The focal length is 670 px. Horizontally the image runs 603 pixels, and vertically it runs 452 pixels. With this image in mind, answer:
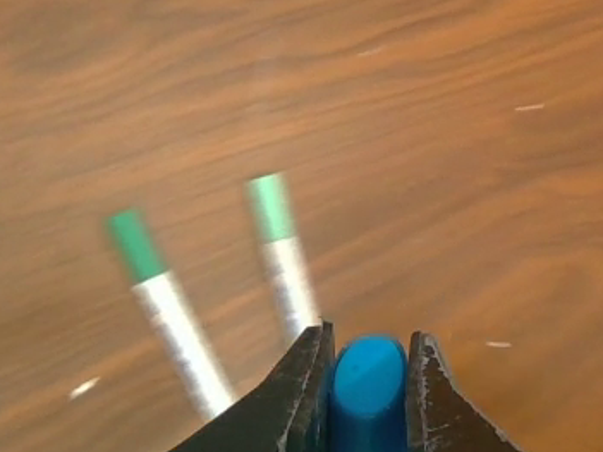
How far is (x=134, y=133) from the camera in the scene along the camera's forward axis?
305 mm

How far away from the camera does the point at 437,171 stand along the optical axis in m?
0.357

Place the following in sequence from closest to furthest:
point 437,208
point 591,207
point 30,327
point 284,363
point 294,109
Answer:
1. point 284,363
2. point 30,327
3. point 294,109
4. point 437,208
5. point 591,207

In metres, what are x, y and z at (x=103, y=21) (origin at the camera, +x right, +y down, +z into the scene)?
(-0.083, -0.087, 0.302)

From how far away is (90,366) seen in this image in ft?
0.965

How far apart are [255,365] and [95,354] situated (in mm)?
69

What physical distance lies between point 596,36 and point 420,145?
0.153 meters

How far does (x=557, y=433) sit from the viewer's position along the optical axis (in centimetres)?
37.9

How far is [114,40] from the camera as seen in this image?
0.304 metres

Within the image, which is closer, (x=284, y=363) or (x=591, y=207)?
(x=284, y=363)

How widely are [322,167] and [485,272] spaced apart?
0.111 meters

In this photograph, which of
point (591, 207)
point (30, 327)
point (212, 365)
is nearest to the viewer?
point (30, 327)

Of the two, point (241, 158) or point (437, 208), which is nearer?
point (241, 158)

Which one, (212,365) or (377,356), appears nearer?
(377,356)

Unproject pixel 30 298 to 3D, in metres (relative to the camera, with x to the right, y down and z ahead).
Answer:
(-0.108, 0.029, 0.288)

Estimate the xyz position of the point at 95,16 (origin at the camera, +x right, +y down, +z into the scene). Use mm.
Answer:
(-86, -89, 301)

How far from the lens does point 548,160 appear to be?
1.260 ft

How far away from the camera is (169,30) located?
312 millimetres

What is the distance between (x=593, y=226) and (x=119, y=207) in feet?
0.898

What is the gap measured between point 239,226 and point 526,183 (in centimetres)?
17.1

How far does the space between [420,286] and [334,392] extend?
9.49 inches

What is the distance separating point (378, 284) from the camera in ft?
1.121

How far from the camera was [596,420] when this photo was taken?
0.390 meters
